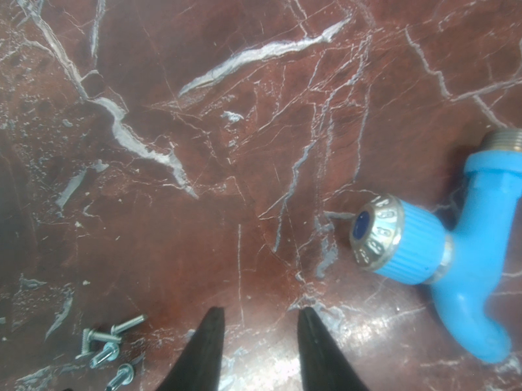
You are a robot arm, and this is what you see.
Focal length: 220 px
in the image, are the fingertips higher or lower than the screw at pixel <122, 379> higher
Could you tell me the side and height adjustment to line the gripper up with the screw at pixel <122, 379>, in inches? left 3.7in, down 3.3in
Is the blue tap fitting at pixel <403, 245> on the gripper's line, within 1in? no
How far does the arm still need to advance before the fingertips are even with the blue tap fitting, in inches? roughly 0.7in
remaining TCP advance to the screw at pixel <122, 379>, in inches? roughly 0.6in
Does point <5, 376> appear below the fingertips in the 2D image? yes
